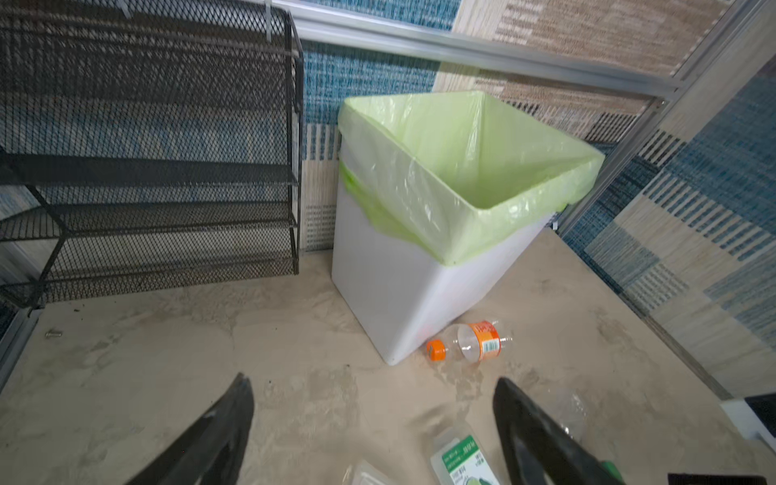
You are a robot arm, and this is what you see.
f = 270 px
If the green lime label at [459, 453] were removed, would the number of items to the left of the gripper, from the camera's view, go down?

No.

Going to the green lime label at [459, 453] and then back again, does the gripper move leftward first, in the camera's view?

No.

